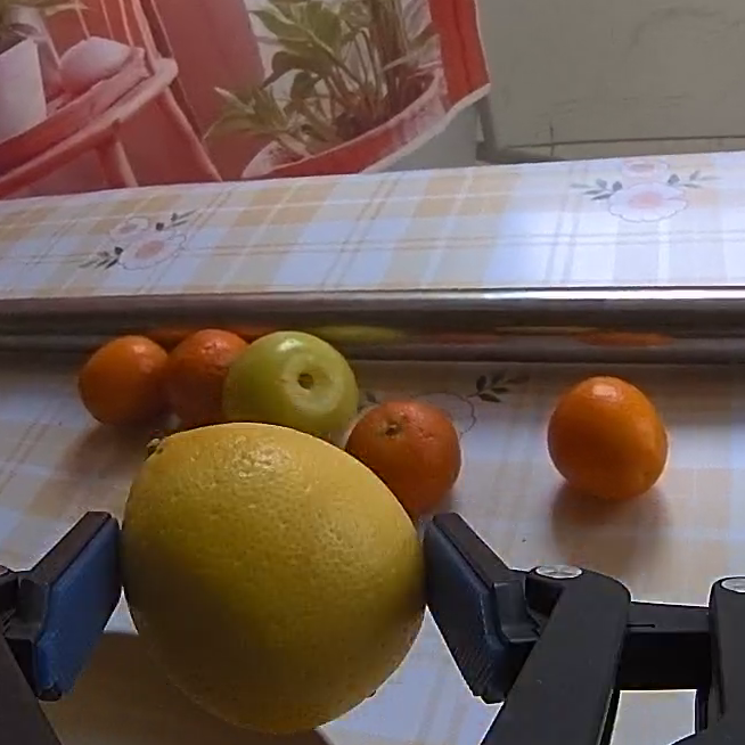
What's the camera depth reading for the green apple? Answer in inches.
11.3
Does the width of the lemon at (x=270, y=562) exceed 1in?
yes
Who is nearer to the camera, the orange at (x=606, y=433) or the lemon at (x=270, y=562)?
lemon
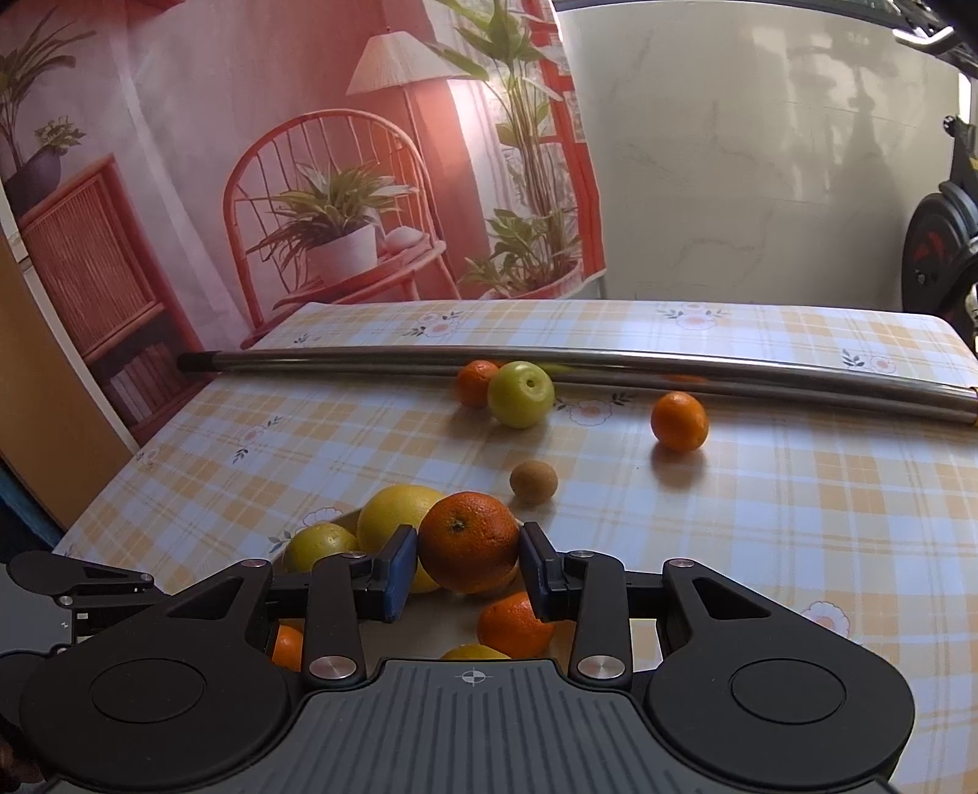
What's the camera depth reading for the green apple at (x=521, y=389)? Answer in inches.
12.1
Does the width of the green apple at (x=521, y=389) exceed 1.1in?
yes
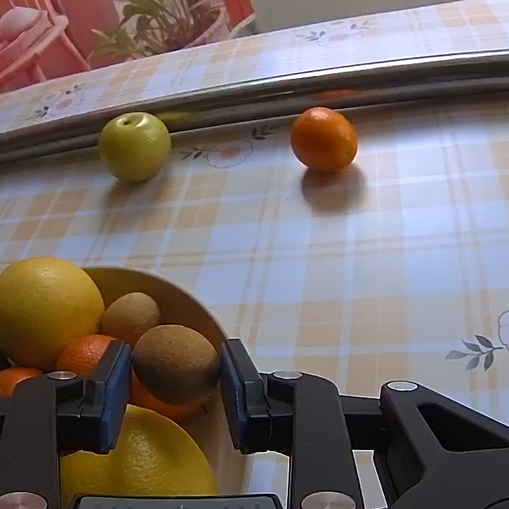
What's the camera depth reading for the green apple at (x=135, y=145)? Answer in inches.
13.0
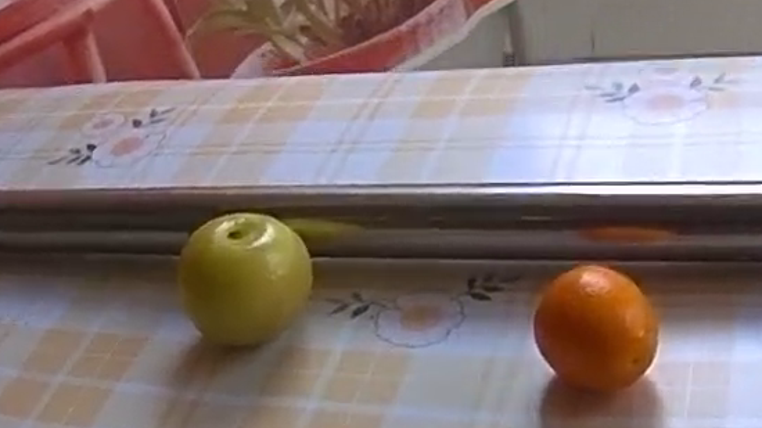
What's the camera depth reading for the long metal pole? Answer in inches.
14.3
